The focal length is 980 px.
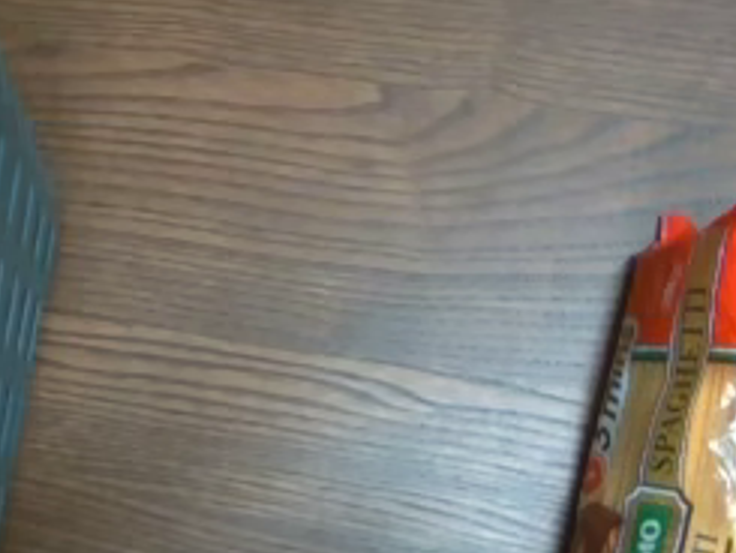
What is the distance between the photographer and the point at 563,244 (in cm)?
43.1

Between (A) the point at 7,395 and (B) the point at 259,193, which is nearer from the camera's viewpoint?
(A) the point at 7,395

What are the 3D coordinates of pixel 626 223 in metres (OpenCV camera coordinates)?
(0.107, -0.021, 0.434)

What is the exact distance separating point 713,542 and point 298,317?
0.593ft

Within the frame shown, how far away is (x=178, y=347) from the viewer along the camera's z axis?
1.355 feet

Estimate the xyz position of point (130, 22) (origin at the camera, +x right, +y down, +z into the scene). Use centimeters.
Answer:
(-10.9, -11.5, 44.6)

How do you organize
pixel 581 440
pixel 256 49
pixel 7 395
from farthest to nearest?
pixel 256 49, pixel 581 440, pixel 7 395

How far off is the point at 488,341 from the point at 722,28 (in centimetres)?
17.1

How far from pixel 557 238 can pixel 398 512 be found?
0.439 ft

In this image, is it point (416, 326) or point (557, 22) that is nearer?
point (416, 326)

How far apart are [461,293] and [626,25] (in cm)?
13.9

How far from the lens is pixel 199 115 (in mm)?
437

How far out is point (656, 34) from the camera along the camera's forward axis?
1.492ft

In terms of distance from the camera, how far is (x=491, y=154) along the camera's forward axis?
17.27 inches

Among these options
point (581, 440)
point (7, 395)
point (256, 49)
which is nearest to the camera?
point (7, 395)

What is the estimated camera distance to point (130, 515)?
0.396m

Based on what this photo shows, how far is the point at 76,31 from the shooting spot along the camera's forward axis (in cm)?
44.4

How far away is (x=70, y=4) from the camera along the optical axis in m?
0.446

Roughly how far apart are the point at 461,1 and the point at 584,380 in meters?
0.175

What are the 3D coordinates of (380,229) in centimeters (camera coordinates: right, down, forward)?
(0.4, -1.9, 42.9)

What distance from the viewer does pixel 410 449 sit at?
40.8 centimetres

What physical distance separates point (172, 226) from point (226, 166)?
0.036 metres

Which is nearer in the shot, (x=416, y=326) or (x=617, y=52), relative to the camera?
(x=416, y=326)
